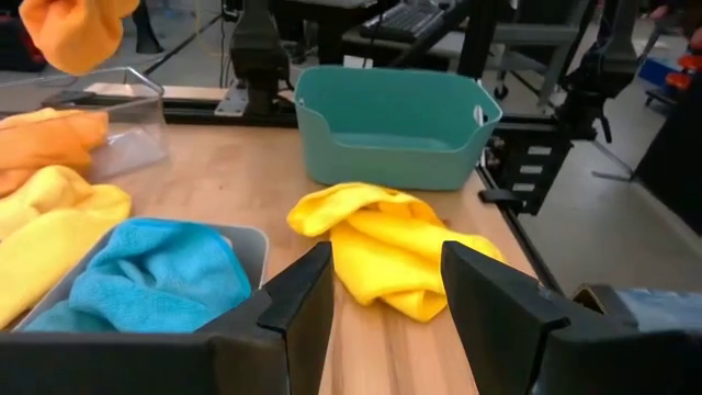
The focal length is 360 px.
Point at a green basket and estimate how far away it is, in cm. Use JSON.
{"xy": [391, 130], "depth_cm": 62.2}
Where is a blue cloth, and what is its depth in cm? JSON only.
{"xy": [161, 281], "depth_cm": 26.3}
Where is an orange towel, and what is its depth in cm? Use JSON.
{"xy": [49, 136], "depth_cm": 42.8}
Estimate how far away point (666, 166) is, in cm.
188.6
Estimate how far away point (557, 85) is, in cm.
277.5
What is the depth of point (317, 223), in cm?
38.9
